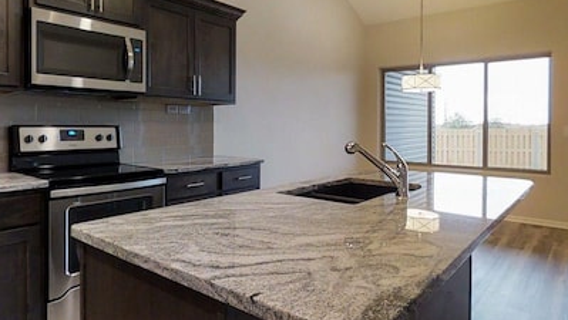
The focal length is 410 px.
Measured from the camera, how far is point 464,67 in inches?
219

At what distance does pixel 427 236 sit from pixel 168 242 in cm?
69

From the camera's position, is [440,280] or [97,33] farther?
[97,33]

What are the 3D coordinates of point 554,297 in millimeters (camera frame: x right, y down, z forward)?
(1825, 925, 3065)

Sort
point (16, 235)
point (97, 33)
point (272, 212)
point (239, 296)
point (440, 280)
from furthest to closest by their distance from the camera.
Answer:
point (97, 33) > point (16, 235) > point (272, 212) > point (440, 280) > point (239, 296)

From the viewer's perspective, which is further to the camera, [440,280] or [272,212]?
[272,212]

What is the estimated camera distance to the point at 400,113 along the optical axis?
6108mm

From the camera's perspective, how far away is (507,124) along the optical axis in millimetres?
5337

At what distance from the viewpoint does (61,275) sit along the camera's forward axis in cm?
207

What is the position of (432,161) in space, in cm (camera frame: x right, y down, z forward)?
(203, 0, 595)

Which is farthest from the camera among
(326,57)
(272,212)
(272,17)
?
(326,57)

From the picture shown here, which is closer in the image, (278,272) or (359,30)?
(278,272)

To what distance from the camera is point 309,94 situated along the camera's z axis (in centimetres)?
498

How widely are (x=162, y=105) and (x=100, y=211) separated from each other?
127 centimetres

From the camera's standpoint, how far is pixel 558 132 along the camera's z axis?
498 cm

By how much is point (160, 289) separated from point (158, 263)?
4.2 inches

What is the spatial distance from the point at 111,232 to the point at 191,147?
7.90ft

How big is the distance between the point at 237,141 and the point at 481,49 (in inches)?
136

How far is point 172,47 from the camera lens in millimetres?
2892

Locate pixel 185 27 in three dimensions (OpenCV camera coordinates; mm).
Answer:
(-739, -993, 2969)

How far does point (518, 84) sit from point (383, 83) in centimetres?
167

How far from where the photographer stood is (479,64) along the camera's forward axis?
214 inches

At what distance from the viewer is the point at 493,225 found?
1388 millimetres
